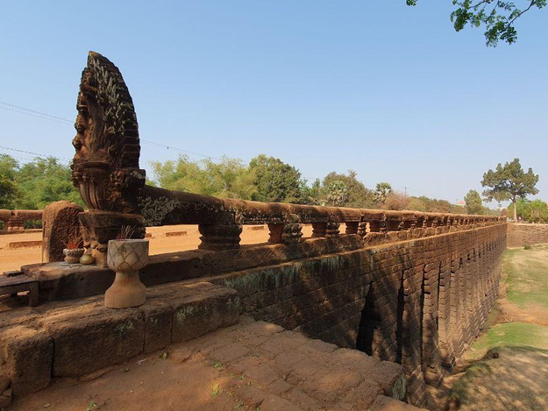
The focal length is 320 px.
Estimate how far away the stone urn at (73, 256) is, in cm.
286.9
